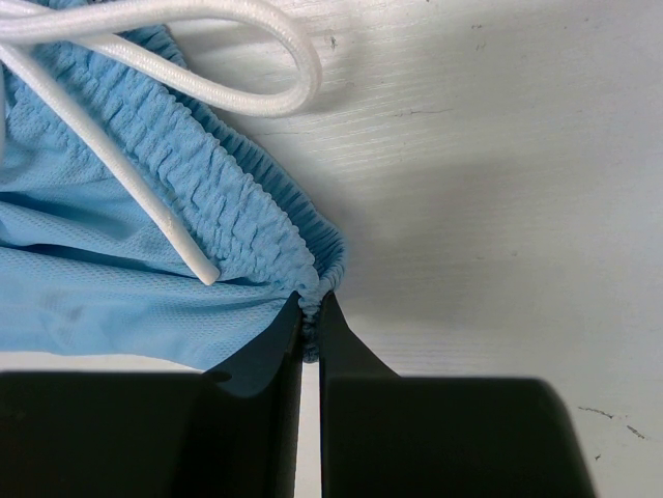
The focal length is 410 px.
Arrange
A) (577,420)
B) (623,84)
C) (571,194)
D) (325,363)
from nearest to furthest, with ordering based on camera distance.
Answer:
1. (325,363)
2. (623,84)
3. (571,194)
4. (577,420)

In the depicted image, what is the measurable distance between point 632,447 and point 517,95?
0.180m

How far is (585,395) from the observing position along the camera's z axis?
0.179 m

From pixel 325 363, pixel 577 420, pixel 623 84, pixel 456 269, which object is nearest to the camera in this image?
pixel 325 363

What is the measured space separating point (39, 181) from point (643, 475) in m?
0.300

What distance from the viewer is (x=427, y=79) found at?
121 millimetres

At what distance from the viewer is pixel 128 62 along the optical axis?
12.0cm

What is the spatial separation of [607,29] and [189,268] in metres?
0.152

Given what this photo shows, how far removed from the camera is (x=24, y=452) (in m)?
0.030

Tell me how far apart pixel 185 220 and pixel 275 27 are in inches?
2.80

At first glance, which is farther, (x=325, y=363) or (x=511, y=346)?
(x=511, y=346)

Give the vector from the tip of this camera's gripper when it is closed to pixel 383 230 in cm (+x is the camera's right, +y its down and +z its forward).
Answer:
(2.6, -2.6, 0.5)

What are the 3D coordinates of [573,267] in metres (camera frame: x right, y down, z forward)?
(0.087, 0.004, 0.145)

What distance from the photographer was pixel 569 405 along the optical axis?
18.5 cm

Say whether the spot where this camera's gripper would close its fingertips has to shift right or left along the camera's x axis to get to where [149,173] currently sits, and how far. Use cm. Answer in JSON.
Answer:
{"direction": "left", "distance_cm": 5.6}

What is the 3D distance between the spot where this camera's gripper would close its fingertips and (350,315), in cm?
3.8

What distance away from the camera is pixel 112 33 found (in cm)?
11.6

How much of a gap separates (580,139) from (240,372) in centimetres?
11.7

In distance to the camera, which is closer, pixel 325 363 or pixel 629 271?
pixel 325 363

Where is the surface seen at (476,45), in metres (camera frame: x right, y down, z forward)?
(0.041, -0.059, 0.113)

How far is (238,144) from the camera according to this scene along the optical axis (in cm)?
13.8

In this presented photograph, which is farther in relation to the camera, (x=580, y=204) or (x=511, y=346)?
(x=511, y=346)

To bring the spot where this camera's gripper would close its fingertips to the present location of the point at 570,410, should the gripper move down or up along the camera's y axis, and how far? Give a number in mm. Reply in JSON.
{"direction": "down", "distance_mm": 55}

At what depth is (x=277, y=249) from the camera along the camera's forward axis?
0.144 metres

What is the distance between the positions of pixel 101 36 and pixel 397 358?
0.167 m

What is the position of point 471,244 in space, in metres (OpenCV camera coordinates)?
(0.052, -0.004, 0.149)

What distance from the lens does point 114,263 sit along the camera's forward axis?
0.542ft
